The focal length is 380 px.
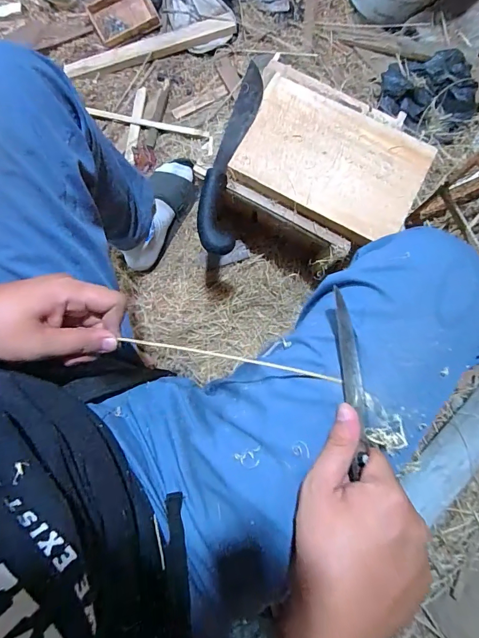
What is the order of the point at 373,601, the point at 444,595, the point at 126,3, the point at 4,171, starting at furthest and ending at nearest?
the point at 126,3
the point at 444,595
the point at 4,171
the point at 373,601

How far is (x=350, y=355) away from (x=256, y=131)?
16.99 inches

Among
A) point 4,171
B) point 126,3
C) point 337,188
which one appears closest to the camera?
point 4,171

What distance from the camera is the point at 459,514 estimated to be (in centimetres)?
74.9

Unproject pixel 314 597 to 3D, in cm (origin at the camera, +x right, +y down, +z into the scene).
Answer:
(4.9, 17.1, 28.6)

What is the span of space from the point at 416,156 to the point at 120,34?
0.811 meters

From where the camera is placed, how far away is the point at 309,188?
0.570 meters

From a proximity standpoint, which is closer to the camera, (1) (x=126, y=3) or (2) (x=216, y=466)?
(2) (x=216, y=466)

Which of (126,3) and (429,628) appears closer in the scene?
(429,628)

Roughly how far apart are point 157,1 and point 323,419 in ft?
3.570

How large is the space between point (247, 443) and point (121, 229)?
1.460 feet

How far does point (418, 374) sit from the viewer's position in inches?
12.49

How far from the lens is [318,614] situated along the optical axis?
28.3 cm

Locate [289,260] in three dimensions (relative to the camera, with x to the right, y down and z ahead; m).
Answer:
(0.105, -0.132, 0.780)

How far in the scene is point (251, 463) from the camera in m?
0.346

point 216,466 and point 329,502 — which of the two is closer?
point 329,502

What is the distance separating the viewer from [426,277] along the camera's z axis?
317 millimetres

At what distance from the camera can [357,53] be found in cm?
89.0

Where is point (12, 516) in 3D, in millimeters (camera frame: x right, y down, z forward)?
(-114, 94, 218)

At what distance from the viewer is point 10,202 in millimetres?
363

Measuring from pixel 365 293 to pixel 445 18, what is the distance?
0.974 metres

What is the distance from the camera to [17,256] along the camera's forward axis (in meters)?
0.377

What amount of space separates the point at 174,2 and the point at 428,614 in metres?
1.378
